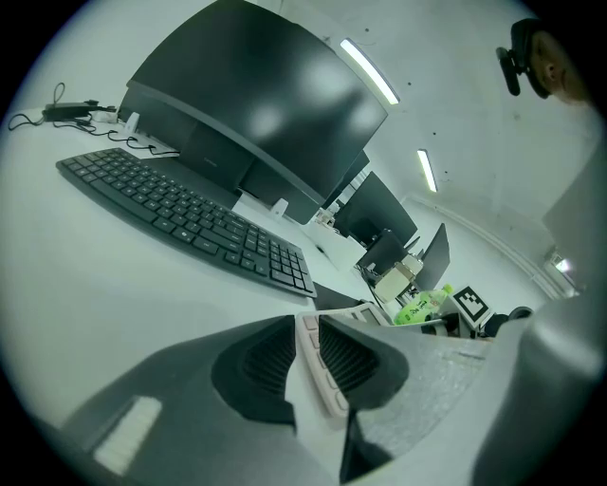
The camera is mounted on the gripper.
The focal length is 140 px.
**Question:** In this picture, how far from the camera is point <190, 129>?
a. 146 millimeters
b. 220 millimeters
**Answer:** b. 220 millimeters

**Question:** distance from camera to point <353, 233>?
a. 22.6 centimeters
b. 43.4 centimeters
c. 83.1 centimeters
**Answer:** c. 83.1 centimeters

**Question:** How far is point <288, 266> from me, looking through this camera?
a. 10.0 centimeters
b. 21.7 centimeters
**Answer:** b. 21.7 centimeters

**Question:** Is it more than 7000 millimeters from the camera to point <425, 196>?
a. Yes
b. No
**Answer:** b. No

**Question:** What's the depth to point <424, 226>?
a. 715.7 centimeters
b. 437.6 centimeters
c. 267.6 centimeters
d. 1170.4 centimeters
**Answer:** c. 267.6 centimeters

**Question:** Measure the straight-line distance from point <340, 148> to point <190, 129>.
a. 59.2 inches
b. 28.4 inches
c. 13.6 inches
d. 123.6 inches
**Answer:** c. 13.6 inches

